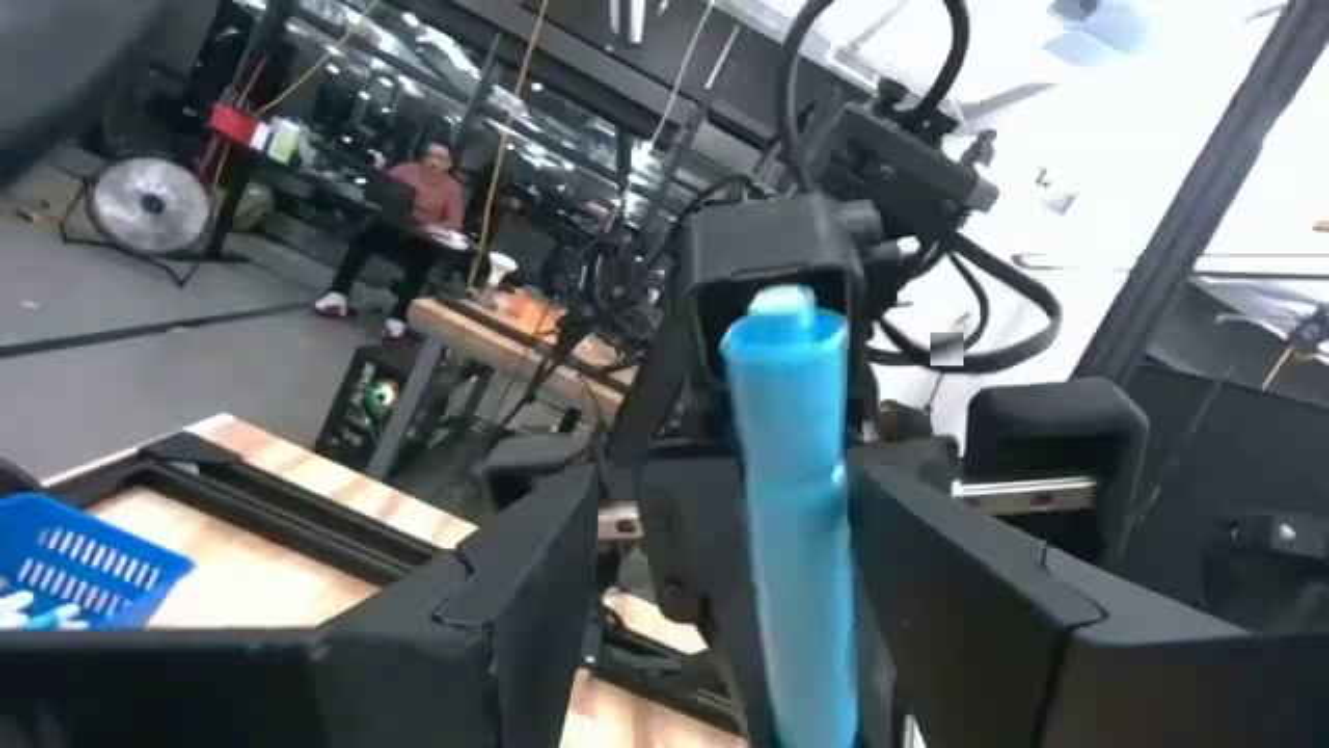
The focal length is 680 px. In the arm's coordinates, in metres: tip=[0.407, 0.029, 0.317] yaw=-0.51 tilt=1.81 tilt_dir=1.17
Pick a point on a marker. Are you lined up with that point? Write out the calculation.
Marker: pixel (794, 522)
Spot straight below the gripper: (731, 497)
Offset right in the image ≈ 0.011 m
Offset up in the image ≈ -0.004 m
Image right, in the arm's axes = (cos(yaw), sin(yaw)) = (cos(-0.51), sin(-0.51)) = (0.873, -0.488)
Image up, in the arm's axes = (-sin(yaw), cos(yaw)) = (0.488, 0.873)
Move = offset right · image right + offset up · image up = 0.011 · (0.873, -0.488) + (-0.004) · (0.488, 0.873) = (0.008, -0.009) m
Target = tip + move = (0.407, 0.029) + (0.008, -0.009) = (0.415, 0.020) m
Distance to move = √(0.008² + (-0.009)²) = 0.012 m
Lined up (within 0.02 m)? 0.012 < 0.02, so yes
